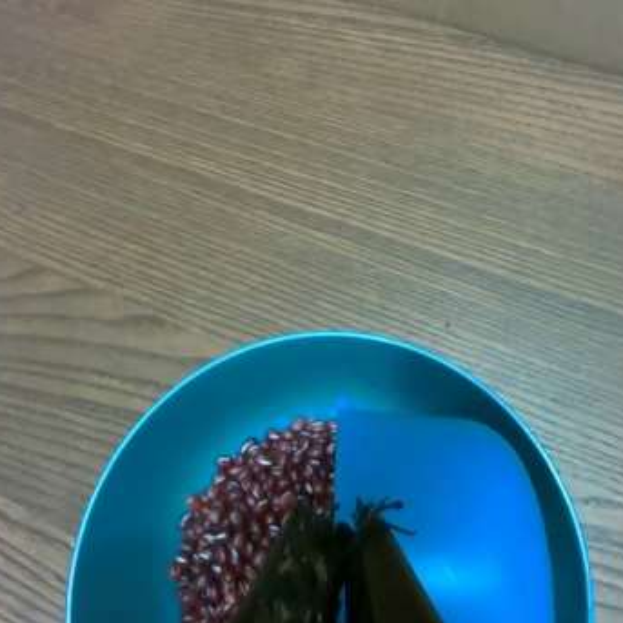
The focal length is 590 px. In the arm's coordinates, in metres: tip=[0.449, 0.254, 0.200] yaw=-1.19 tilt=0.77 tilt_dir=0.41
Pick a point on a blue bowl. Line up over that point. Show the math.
Blue bowl: at (286, 378)
Going straight down, the gripper lands at: (361, 534)
Gap right in the image ≈ -0.030 m
Gap up in the image ≈ 0.058 m
Image right, in the arm's axes = (cos(yaw), sin(yaw)) = (cos(-1.19), sin(-1.19)) = (0.372, -0.928)
Image up, in the arm's axes = (-sin(yaw), cos(yaw)) = (0.928, 0.372)
Move = gap right * image right + gap up * image up = -0.030 * (0.372, -0.928) + 0.058 * (0.928, 0.372) = (0.043, 0.049) m
Goal = tip + move = (0.449, 0.254) + (0.043, 0.049) = (0.492, 0.303) m
Distance to move = sqrt(0.043^2 + 0.049^2) = 0.065 m
Lined up before moving (within 0.02 m)? 0.065 >= 0.02, so no
